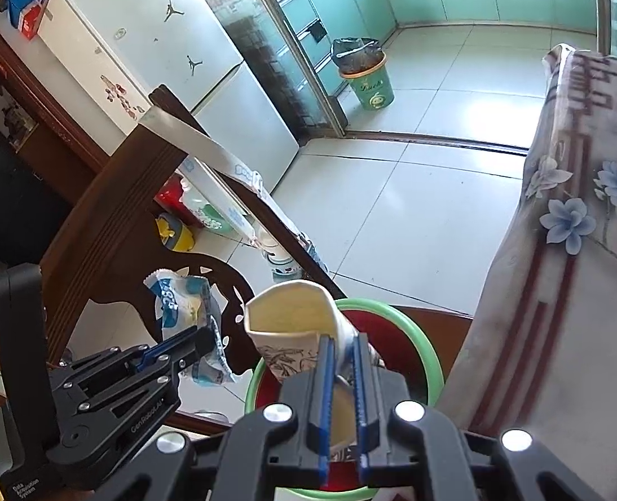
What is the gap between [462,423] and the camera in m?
0.23

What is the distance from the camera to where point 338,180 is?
5.201 feet

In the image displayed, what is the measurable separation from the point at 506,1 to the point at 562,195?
2366 millimetres

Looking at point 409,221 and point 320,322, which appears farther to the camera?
point 409,221

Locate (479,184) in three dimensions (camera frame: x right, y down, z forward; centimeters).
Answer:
(65.6, -26.3, 121.4)

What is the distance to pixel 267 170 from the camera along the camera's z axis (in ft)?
5.60

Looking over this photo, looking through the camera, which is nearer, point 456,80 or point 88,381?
point 88,381

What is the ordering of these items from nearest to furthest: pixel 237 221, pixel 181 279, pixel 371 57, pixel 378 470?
pixel 378 470, pixel 181 279, pixel 237 221, pixel 371 57

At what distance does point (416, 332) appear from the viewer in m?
0.35

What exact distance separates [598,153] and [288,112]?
1.72 meters

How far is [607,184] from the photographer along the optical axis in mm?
258

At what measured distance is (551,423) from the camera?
0.19m

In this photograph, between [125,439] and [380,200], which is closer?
[125,439]

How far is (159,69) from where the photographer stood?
1.14 metres

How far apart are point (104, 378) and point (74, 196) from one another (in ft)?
6.87

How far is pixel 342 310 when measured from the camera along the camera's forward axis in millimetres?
427

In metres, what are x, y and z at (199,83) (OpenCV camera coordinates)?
(-0.471, -0.696, 1.286)

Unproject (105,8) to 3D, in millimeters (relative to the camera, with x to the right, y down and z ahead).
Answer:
(-768, -870, 866)

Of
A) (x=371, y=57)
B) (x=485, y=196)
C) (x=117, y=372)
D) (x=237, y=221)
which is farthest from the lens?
(x=371, y=57)

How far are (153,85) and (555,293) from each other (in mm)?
1393

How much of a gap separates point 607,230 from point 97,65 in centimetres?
161.5

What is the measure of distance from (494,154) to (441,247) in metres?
0.51

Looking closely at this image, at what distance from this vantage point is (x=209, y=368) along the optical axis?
23.5 centimetres
